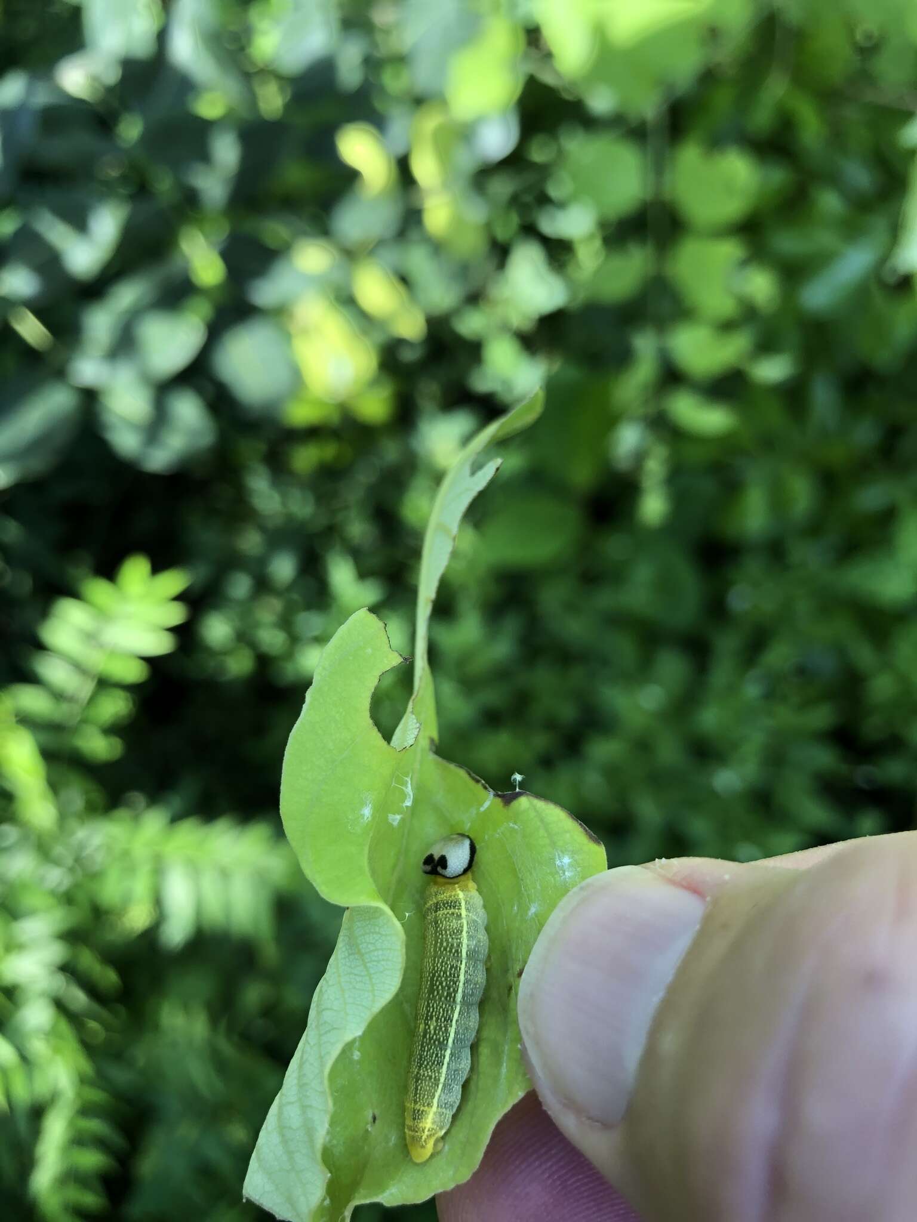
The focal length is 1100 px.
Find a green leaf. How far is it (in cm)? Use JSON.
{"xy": [156, 425], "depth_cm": 46.3}
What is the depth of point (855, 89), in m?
0.519
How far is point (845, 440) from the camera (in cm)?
55.4
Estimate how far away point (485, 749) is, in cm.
54.4
